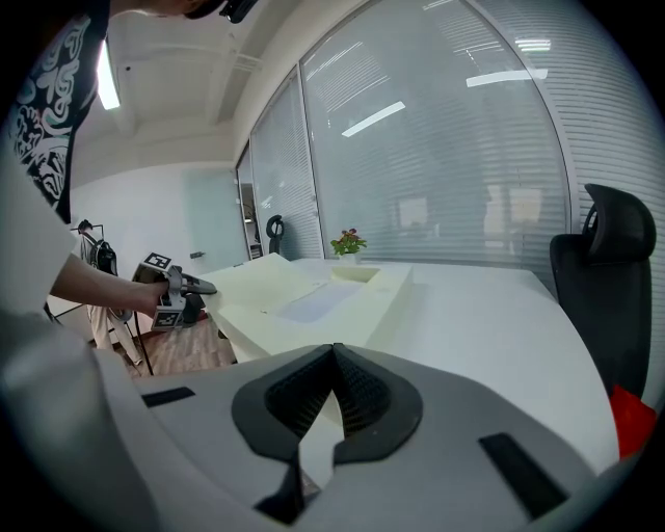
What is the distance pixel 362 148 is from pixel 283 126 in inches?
34.94

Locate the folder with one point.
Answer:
(313, 296)

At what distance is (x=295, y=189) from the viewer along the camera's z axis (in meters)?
1.04

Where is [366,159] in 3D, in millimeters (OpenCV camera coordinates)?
(143, -469, 613)

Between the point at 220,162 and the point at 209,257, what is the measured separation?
1.62m

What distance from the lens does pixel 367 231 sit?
2.332 feet

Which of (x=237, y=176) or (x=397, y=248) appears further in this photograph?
(x=237, y=176)

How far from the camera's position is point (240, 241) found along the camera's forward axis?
2377 millimetres

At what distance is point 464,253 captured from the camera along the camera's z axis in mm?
439

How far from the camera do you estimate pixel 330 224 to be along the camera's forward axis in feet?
2.85

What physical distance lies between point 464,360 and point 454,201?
1.637 ft

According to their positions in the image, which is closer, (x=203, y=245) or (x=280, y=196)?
(x=280, y=196)

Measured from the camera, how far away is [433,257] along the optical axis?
52.2cm

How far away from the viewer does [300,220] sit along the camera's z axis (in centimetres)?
107.8

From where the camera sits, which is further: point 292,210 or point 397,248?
point 292,210

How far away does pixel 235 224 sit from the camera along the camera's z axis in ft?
7.56

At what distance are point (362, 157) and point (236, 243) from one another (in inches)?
96.02

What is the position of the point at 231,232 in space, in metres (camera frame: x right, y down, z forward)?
(-1.677, -0.536, 2.269)
